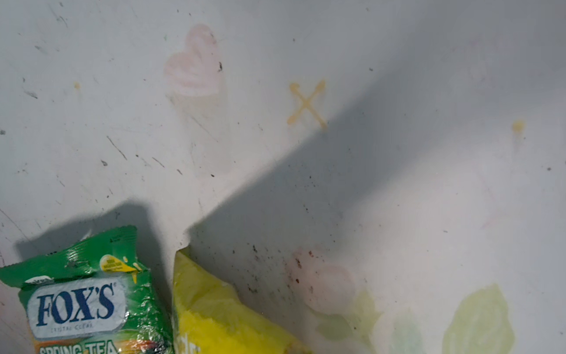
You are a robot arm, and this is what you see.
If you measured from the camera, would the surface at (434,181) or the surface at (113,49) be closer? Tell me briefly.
The surface at (434,181) sits closer.
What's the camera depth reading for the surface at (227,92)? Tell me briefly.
About 0.17 m.
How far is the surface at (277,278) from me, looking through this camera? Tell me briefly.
The depth is 0.17 m.
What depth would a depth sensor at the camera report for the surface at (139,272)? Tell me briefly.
0.18 m or so.
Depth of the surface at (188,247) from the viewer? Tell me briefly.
Roughly 0.19 m from the viewpoint.
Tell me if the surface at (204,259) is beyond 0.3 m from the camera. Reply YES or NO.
NO
